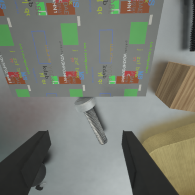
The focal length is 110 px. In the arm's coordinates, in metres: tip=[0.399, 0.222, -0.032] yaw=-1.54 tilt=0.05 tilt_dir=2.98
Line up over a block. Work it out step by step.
Block: at (189, 86)
Spot straight below the gripper: (91, 105)
Gap right in the picture ≈ 0.110 m
Gap up in the picture ≈ 0.031 m
Picture right, in the arm's axes = (cos(yaw), sin(yaw)) = (cos(-1.54), sin(-1.54)) = (0.031, -1.000)
Picture up, in the arm's axes = (-sin(yaw), cos(yaw)) = (1.000, 0.031)
Move = gap right * picture right + gap up * picture up = 0.110 * (0.031, -1.000) + 0.031 * (1.000, 0.031) = (0.034, -0.109) m
Target = tip + move = (0.399, 0.222) + (0.034, -0.109) = (0.433, 0.113) m
Length of the move = sqrt(0.034^2 + (-0.109)^2) = 0.114 m
Lined up before the move (within 0.02 m)? 0.114 >= 0.02, so no
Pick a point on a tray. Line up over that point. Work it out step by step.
Tray: at (194, 156)
Spot straight below the gripper: (91, 105)
Gap right in the picture ≈ 0.203 m
Gap up in the picture ≈ -0.132 m
Picture right, in the arm's axes = (cos(yaw), sin(yaw)) = (cos(-1.54), sin(-1.54)) = (0.031, -1.000)
Picture up, in the arm's axes = (-sin(yaw), cos(yaw)) = (1.000, 0.031)
Move = gap right * picture right + gap up * picture up = 0.203 * (0.031, -1.000) + (-0.132) * (1.000, 0.031) = (-0.126, -0.207) m
Target = tip + move = (0.399, 0.222) + (-0.126, -0.207) = (0.273, 0.015) m
Length of the move = sqrt((-0.126)^2 + (-0.207)^2) = 0.242 m
Lined up before the move (within 0.02 m)? 0.242 >= 0.02, so no
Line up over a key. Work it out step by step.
Key: at (40, 187)
Spot straight below the gripper: (91, 105)
Gap right in the picture ≈ -0.144 m
Gap up in the picture ≈ -0.257 m
Picture right, in the arm's axes = (cos(yaw), sin(yaw)) = (cos(-1.54), sin(-1.54)) = (0.031, -1.000)
Picture up, in the arm's axes = (-sin(yaw), cos(yaw)) = (1.000, 0.031)
Move = gap right * picture right + gap up * picture up = -0.144 * (0.031, -1.000) + (-0.257) * (1.000, 0.031) = (-0.261, 0.136) m
Target = tip + move = (0.399, 0.222) + (-0.261, 0.136) = (0.138, 0.358) m
Length of the move = sqrt((-0.261)^2 + 0.136^2) = 0.294 m
Lined up before the move (within 0.02 m)? 0.294 >= 0.02, so no
